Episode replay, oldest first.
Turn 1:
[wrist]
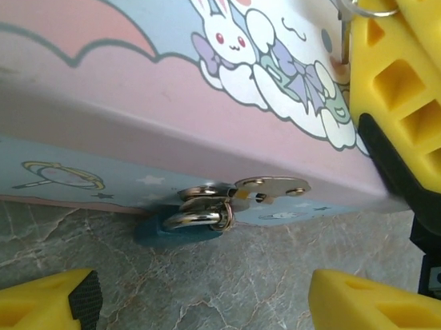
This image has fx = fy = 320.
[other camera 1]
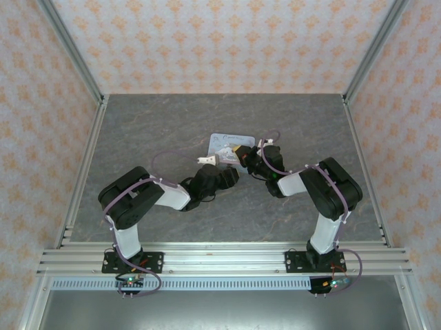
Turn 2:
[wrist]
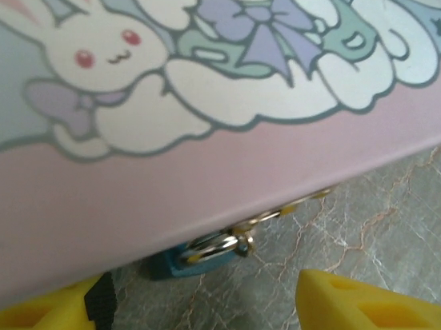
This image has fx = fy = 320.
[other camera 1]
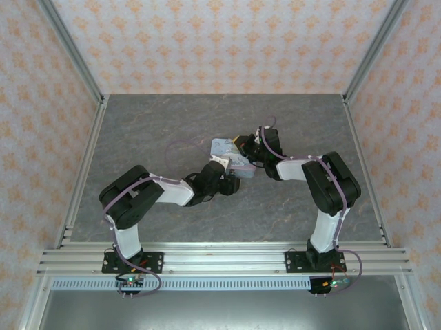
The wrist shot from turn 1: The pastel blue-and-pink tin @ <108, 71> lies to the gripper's left.
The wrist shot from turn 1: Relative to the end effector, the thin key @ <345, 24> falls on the right.
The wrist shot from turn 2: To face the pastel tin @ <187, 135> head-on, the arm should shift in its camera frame up.
